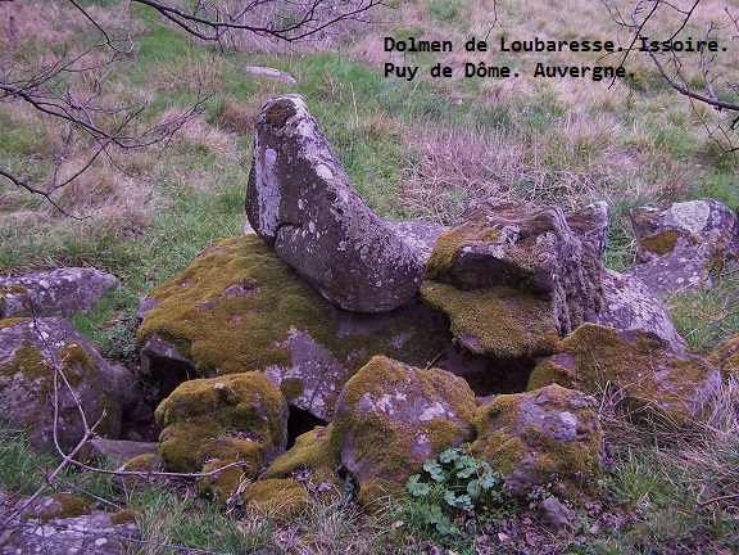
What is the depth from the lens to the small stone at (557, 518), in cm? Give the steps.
Edge pixels: (540, 503), (576, 531)
True size parallel to the image plane ≈ 17.5 cm
Apparent size = sqrt((576 - 540)^2 + (531 - 503)^2) = 46 px
Focal length ≈ 660 px
Distance from the camera = focal length * true size / apparent size = 660 * 17.5 / 46 = 251.1 cm
